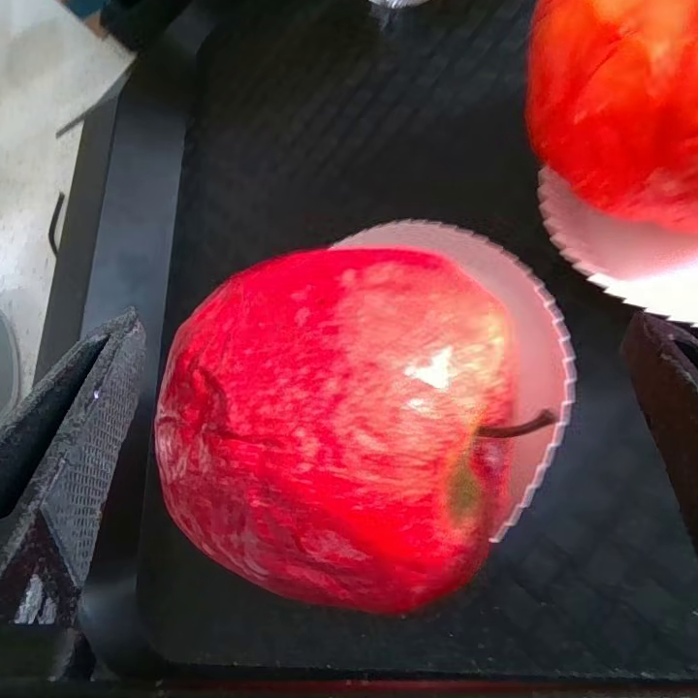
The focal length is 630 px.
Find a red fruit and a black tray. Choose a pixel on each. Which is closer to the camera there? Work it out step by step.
Red fruit: at (339, 369), depth ≈ 11.0 cm
Black tray: at (314, 119), depth ≈ 25.3 cm
Comparison: 11.0 < 25.3
Closer: red fruit
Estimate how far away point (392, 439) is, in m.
0.11
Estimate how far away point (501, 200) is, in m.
0.19
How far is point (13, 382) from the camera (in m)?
0.30
